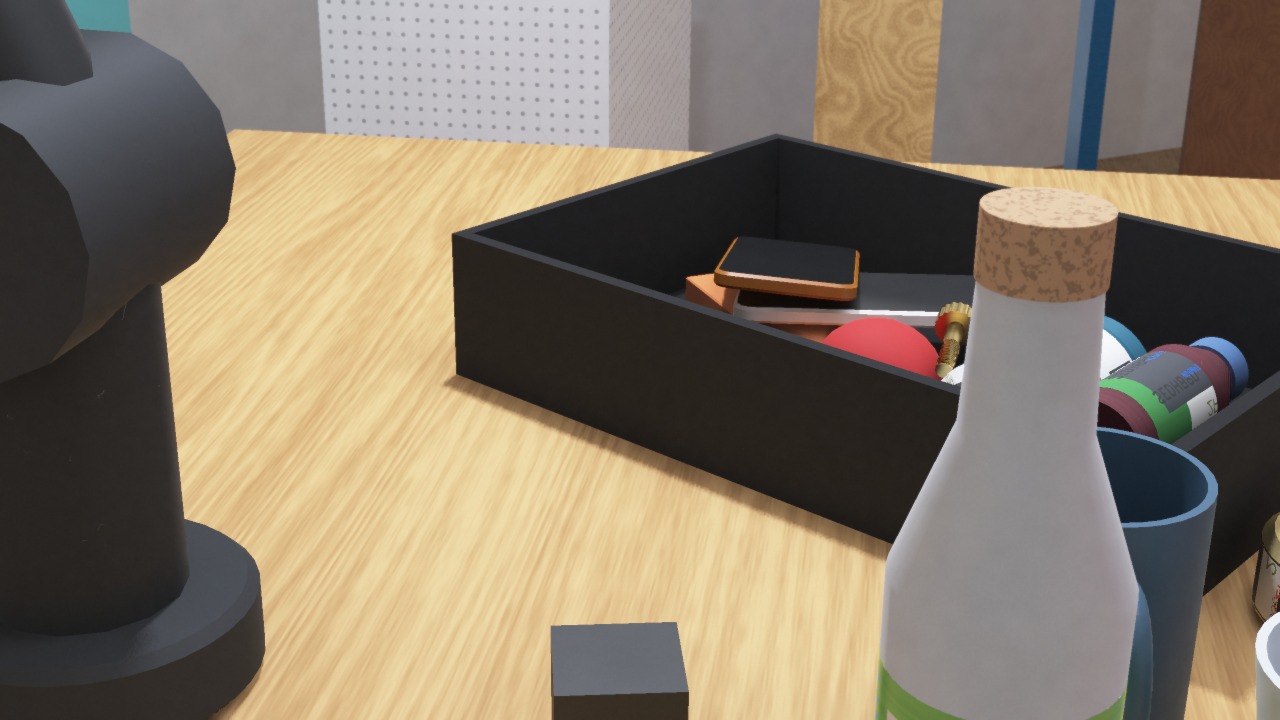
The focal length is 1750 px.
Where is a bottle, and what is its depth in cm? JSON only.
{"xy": [1018, 494], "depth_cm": 39.4}
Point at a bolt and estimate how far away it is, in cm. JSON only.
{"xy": [951, 334], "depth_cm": 77.6}
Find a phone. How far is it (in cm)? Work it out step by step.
Pixel: (789, 268)
Opposite edges: (721, 260), (857, 275)
Apparent span = √((857 - 721)² + (275 - 260)²) = 137 px
Physical span ≈ 6.9 cm
Distance from the camera = focal length × physical span / apparent span = 1750 × 6.9 / 137 = 88.1 cm
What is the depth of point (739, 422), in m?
0.766
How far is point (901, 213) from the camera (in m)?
0.987
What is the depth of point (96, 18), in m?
1.891
